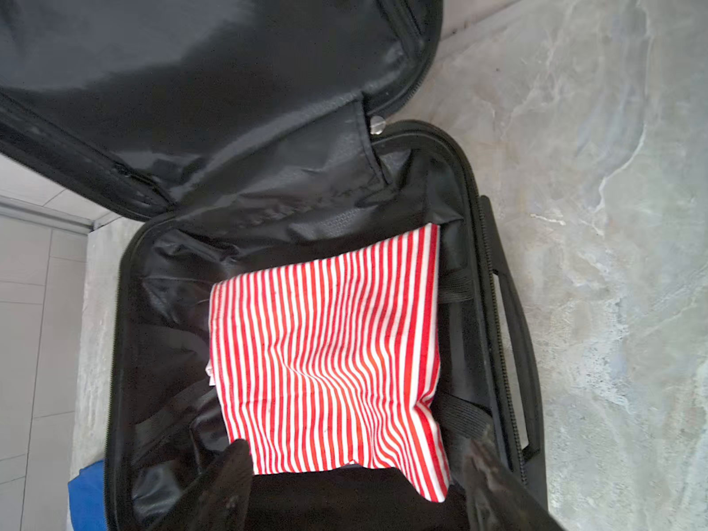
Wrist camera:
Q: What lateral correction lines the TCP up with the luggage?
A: Left by 11.8 cm
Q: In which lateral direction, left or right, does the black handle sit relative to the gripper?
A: Right
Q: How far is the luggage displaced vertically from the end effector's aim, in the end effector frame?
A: Up by 9.7 cm
